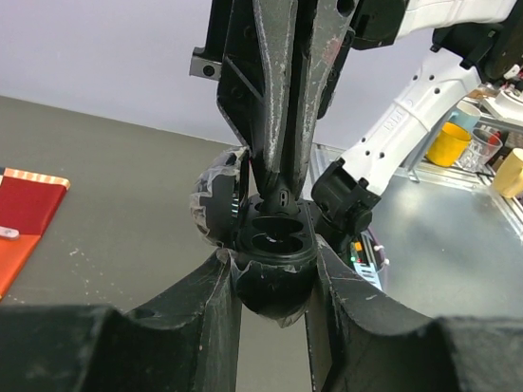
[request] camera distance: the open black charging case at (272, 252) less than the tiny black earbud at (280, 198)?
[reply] Yes.
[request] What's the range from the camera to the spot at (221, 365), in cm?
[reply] 8.3 cm.
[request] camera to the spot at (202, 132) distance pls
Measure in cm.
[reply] 81.8 cm.
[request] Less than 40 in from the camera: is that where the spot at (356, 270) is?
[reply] Yes.
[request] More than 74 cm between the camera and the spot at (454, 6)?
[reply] No.
